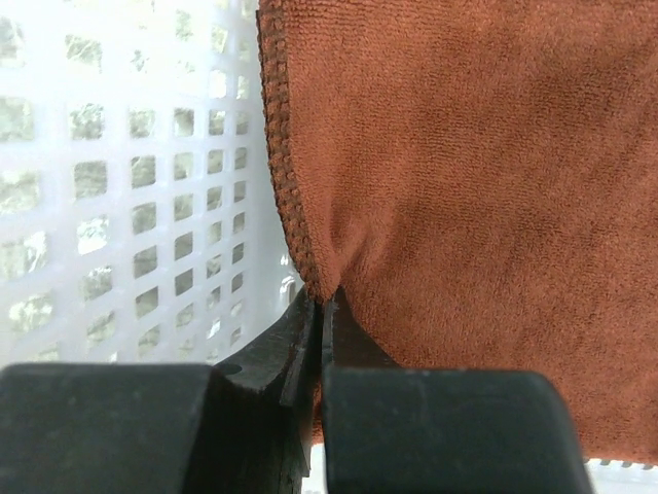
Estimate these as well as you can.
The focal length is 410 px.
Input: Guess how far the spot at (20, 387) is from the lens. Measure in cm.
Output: Roughly 3.3 cm
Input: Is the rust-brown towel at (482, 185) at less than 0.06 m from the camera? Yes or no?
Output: No
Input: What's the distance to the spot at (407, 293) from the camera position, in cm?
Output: Roughly 13.7 cm
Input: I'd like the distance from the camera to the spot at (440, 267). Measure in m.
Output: Roughly 0.135 m
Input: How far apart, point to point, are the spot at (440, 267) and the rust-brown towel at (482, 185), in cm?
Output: Roughly 2.9 cm
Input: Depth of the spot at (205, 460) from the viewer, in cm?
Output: Roughly 3.4 cm
